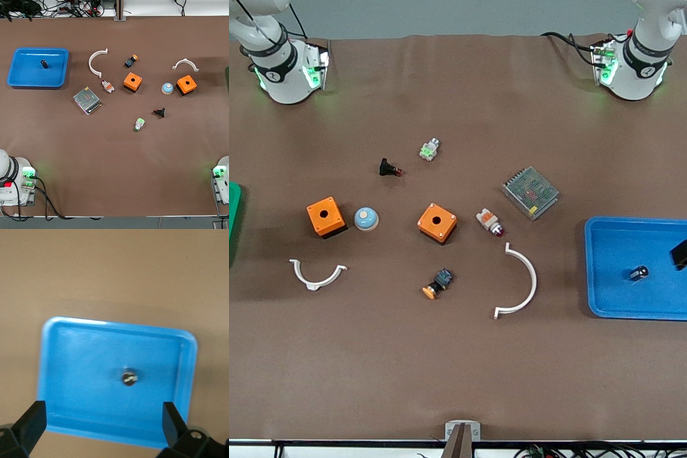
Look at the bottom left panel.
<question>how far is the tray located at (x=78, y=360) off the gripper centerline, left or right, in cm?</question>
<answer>My estimate is 7.8 centimeters left.</answer>
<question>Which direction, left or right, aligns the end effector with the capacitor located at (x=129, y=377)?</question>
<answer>I'm going with right.</answer>
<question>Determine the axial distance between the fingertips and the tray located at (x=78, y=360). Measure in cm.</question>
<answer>Approx. 29.8 centimeters.</answer>
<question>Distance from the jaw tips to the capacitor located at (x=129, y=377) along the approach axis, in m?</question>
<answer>0.241 meters or so.</answer>
